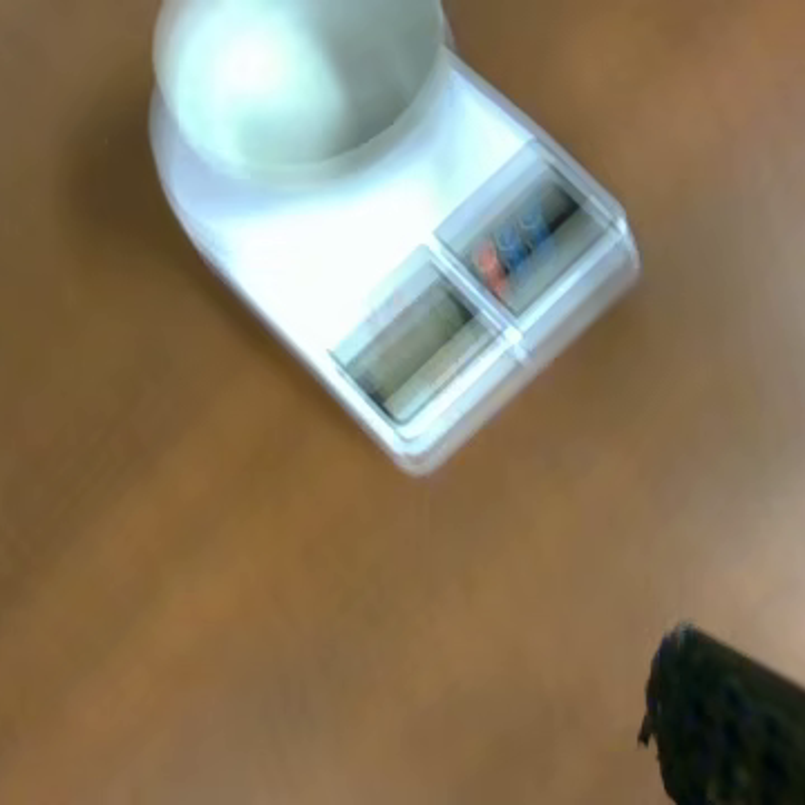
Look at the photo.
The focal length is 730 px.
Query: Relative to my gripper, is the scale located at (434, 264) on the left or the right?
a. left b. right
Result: b
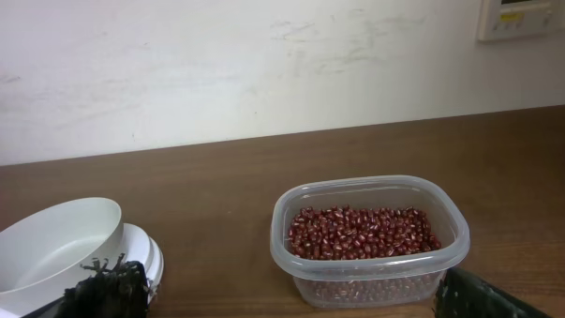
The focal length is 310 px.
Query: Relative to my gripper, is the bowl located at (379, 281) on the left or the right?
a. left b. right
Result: b
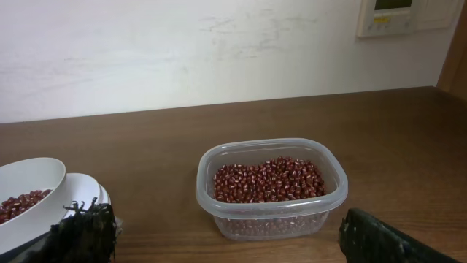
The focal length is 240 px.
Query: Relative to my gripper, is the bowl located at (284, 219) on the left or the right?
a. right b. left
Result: a
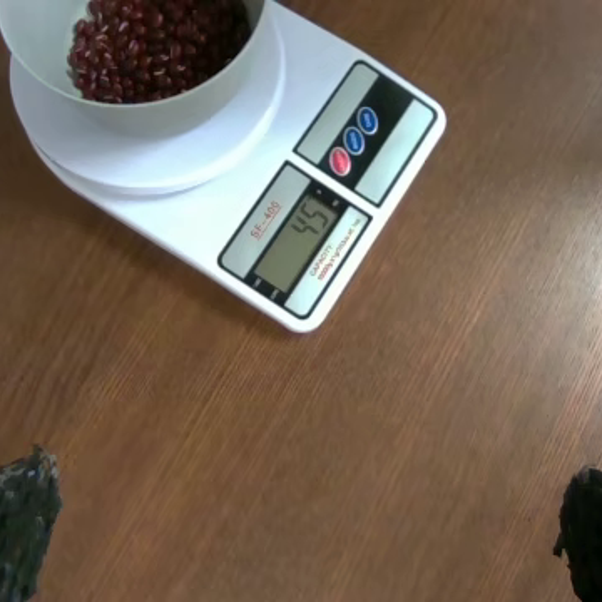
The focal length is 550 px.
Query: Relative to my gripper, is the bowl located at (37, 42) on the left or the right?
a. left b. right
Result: a
